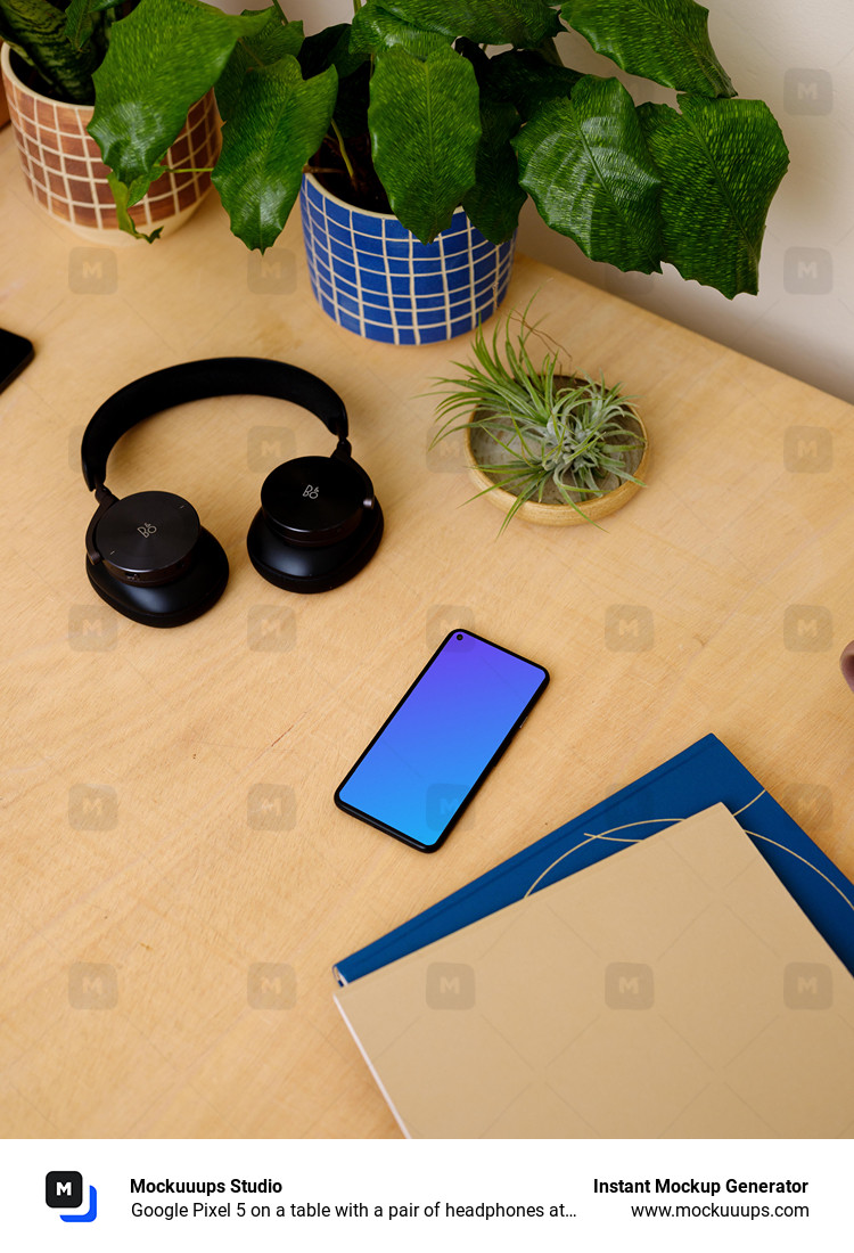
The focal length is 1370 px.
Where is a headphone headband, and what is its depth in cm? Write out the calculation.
Pixel: (203, 387)
Edges: (88, 425), (328, 385)
Apparent size = sqrt((328 - 88)**2 + (425 - 385)**2) = 243 px
Actual size ~ 16.5 cm
Distance = focal length * actual size / apparent size = 1370 * 16.5 / 243 = 93.0 cm
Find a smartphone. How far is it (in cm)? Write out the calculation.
Pixel: (442, 740)
Edges: (375, 826), (510, 653)
Apparent size = sqrt((510 - 375)**2 + (826 - 653)**2) = 219 px
Actual size ~ 13.3 cm
Distance = focal length * actual size / apparent size = 1370 * 13.3 / 219 = 83.2 cm
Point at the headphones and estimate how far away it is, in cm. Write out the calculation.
Pixel: (171, 530)
Edges: (88, 530), (366, 475)
Apparent size = sqrt((366 - 88)**2 + (530 - 475)**2) = 283 px
Actual size ~ 17.8 cm
Distance = focal length * actual size / apparent size = 1370 * 17.8 / 283 = 86.2 cm
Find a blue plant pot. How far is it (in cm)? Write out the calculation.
Pixel: (400, 272)
Edges: (306, 245), (500, 302)
Apparent size = sqrt((500 - 306)**2 + (302 - 245)**2) = 202 px
Actual size ~ 13.7 cm
Distance = focal length * actual size / apparent size = 1370 * 13.7 / 202 = 92.9 cm
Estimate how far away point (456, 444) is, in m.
0.939
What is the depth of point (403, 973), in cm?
75.9
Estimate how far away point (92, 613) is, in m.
0.878
